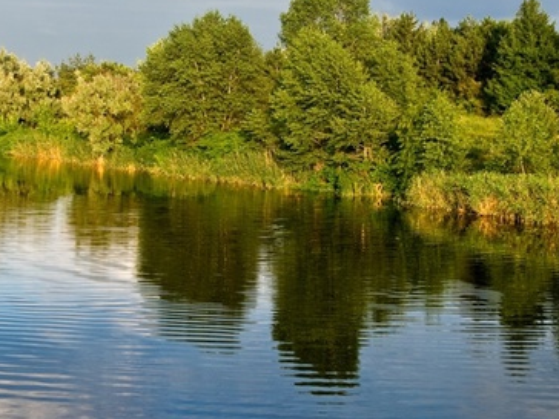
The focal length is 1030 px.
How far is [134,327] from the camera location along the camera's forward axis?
66.2ft

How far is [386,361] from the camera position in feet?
61.7

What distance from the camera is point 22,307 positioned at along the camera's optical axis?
69.4 feet

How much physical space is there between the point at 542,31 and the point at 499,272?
30.3 m

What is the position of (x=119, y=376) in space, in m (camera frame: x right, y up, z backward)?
(-2.60, -2.71, -16.66)

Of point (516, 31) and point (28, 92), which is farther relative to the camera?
point (28, 92)

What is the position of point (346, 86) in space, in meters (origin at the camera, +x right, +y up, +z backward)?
(2.99, 5.54, -46.64)

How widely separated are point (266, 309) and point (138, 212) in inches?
695

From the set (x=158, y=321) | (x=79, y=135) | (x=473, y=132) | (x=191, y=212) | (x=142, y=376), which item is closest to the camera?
(x=142, y=376)

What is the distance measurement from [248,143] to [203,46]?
6450 mm

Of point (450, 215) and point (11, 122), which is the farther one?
point (11, 122)

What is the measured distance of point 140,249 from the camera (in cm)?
3062

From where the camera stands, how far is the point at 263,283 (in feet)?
86.2

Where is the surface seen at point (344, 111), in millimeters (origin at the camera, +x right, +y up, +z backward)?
(2894, 4402, -46362)

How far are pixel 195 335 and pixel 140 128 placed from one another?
42490 millimetres

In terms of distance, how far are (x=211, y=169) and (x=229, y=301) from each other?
2979 centimetres

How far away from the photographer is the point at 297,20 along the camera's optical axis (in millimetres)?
61620

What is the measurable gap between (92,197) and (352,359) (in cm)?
2776

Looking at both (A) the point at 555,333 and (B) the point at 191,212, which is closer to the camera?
(A) the point at 555,333

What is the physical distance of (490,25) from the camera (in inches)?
2536

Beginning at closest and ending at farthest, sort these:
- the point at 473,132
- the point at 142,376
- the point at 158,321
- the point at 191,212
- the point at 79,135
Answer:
the point at 142,376
the point at 158,321
the point at 191,212
the point at 473,132
the point at 79,135

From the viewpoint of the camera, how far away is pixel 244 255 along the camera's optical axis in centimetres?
3038

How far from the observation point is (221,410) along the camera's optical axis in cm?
1533
